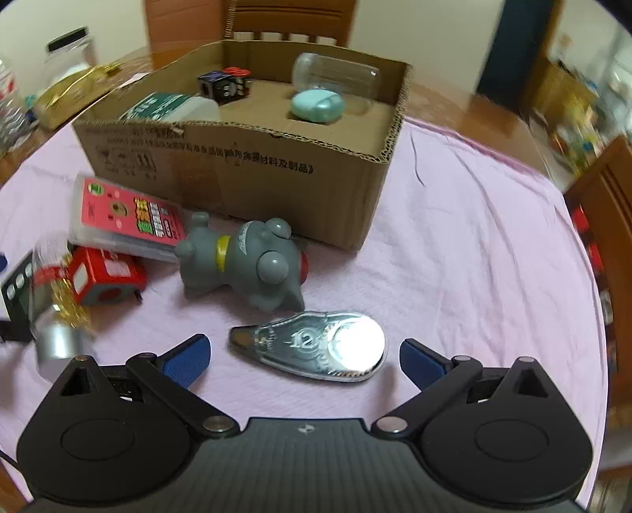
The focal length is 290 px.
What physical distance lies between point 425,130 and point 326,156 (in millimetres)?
242

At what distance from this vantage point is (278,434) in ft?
0.176

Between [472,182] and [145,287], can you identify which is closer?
[145,287]

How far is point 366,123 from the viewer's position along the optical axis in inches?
10.70

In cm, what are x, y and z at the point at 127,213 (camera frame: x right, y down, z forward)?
(-10.8, -3.5, 15.3)

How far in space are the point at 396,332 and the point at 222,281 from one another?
0.106 metres

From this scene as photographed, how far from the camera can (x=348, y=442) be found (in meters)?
0.051

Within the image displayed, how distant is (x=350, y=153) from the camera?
0.132m

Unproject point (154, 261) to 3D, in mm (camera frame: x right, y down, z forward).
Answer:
(-105, -7, 186)

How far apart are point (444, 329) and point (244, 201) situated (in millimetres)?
153

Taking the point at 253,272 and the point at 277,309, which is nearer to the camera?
the point at 253,272

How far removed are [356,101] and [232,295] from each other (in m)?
0.253

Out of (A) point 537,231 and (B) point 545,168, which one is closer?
(A) point 537,231

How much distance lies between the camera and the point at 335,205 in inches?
6.35

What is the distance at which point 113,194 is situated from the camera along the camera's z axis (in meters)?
0.152

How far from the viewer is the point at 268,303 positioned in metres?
0.155

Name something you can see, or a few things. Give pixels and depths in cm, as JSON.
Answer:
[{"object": "mint oval case", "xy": [318, 107], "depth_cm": 24.9}]

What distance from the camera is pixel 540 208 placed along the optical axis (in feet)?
0.806
